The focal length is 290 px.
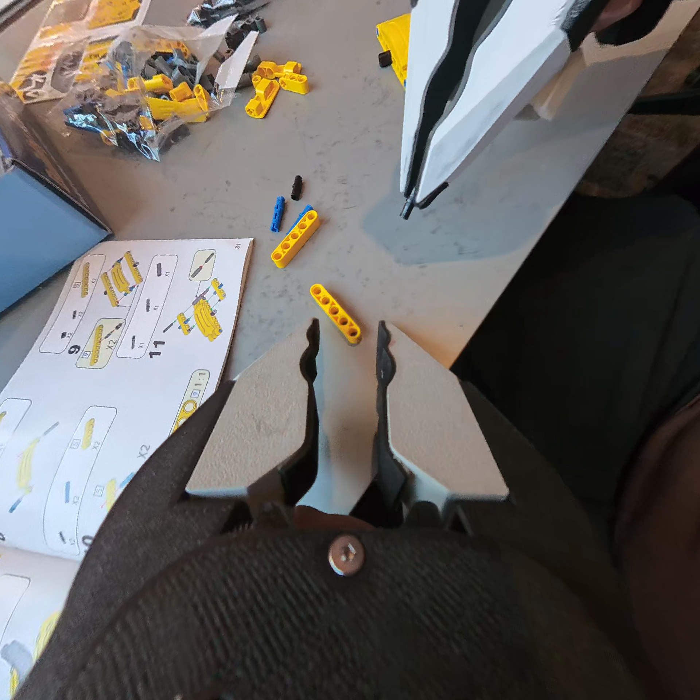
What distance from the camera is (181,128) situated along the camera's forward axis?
229 millimetres

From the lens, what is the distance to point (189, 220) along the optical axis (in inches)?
7.85

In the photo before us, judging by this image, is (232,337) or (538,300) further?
(538,300)

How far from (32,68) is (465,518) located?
50.5 cm

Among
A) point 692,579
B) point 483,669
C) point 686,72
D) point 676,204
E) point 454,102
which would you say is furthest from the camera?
point 686,72

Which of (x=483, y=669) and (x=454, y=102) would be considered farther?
(x=454, y=102)

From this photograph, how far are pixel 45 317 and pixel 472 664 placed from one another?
0.270 m

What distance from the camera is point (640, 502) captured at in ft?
0.600

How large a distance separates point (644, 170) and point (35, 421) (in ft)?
4.645

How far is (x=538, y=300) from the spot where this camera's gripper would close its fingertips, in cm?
17.8

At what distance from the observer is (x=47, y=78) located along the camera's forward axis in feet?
0.910

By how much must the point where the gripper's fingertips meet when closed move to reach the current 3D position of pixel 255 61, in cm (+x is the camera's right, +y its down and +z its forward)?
(-7.5, -21.5, 8.1)

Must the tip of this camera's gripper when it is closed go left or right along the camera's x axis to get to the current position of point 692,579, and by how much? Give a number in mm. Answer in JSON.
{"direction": "right", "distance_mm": 169}

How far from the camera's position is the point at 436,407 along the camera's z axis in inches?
3.33

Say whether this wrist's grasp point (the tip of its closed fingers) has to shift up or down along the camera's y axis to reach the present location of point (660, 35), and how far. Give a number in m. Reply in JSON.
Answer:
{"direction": "up", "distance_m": 0.187}

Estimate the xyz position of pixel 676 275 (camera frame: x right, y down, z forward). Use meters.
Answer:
(0.239, -0.055, 0.215)

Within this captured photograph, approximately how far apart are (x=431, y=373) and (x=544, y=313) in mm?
194

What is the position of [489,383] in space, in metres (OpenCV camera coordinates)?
(0.123, 0.029, 0.258)

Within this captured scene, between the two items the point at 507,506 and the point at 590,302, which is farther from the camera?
the point at 590,302

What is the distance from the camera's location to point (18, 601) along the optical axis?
0.128m

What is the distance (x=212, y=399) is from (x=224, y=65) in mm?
265

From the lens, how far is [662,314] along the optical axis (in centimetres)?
21.1

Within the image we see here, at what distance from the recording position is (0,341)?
18.9 centimetres

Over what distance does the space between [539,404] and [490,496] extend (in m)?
0.203

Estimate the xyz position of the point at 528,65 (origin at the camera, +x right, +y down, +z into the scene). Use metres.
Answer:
(0.057, -0.091, 0.094)

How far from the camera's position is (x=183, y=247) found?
0.191 metres

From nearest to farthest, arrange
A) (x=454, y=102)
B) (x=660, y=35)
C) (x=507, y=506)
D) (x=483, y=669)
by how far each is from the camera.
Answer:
(x=483, y=669)
(x=507, y=506)
(x=454, y=102)
(x=660, y=35)
